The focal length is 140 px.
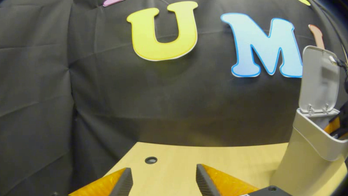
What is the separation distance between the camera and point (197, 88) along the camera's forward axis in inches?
22.82

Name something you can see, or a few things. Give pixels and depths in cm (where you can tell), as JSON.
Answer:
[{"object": "bin", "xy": [310, 160]}, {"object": "wooden desktop", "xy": [164, 164], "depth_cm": 52.8}]

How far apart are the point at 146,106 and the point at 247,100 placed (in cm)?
46.6

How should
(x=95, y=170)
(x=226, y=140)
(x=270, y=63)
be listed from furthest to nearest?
(x=95, y=170) > (x=226, y=140) > (x=270, y=63)

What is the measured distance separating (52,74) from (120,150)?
0.694m

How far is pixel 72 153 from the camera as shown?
2.168 ft

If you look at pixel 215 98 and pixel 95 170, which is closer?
pixel 215 98

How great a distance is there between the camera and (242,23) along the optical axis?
466mm

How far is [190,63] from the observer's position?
567mm

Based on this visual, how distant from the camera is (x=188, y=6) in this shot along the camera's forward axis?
50.7 cm

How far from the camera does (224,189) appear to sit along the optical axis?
0.083 m

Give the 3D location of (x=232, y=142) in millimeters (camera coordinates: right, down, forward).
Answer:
(282, 233, 594)

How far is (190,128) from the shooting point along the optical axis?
2.069ft

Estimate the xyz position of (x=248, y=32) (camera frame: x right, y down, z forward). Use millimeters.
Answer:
(319, -314, 469)

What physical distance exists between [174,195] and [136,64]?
2.068 ft

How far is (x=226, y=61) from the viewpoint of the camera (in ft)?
1.743

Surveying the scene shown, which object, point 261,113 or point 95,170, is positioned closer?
point 261,113

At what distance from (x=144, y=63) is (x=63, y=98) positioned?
1.884 ft
